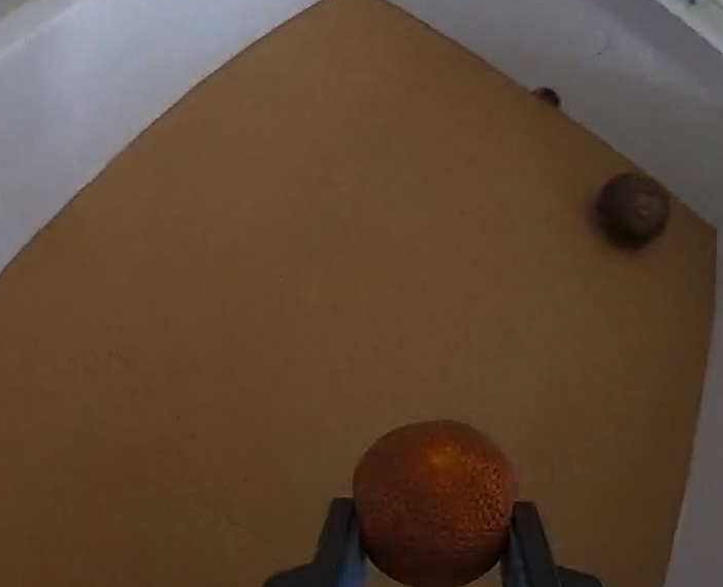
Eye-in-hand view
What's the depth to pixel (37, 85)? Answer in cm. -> It's 16.6 cm away.
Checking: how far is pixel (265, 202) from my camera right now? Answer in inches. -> Roughly 10.3 in.
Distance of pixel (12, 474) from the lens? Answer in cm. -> Somewhere near 17.7 cm.
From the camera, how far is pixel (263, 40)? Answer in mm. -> 313 mm.
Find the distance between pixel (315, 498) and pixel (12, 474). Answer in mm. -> They're about 103 mm apart.
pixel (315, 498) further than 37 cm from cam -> No.
